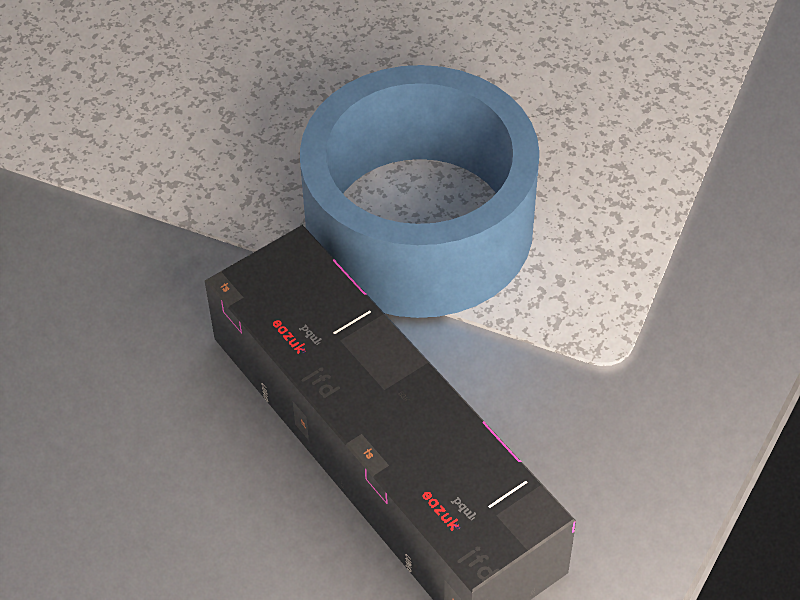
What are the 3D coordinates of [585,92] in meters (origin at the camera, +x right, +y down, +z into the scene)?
(0.085, -0.095, 0.764)

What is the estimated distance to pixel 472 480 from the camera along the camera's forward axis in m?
0.598

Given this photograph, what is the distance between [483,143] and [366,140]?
0.050 metres

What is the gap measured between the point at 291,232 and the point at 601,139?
162 mm

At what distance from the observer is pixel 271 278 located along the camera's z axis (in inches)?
25.73

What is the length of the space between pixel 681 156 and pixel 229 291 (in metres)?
0.220

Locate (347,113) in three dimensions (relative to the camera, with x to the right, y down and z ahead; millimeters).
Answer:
(-22, -78, 696)

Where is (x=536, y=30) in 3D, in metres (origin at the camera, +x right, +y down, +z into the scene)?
(0.064, -0.127, 0.789)

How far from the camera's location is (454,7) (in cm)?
79.8

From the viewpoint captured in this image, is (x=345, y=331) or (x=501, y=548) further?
(x=345, y=331)

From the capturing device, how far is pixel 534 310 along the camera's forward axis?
2.268 feet

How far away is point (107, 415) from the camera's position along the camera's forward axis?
2.183ft

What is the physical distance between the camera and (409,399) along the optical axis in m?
0.619

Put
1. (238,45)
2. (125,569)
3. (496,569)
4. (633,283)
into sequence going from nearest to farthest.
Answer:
(496,569) → (125,569) → (633,283) → (238,45)

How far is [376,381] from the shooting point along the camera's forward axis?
62.4 cm

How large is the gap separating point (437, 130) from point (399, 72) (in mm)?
33

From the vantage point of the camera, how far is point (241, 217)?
28.44 inches

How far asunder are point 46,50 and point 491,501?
0.333 m

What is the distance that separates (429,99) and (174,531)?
0.213 meters

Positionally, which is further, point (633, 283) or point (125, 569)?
point (633, 283)

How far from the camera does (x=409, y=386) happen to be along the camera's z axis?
0.623 m

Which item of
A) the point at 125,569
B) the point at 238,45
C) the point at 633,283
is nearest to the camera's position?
the point at 125,569
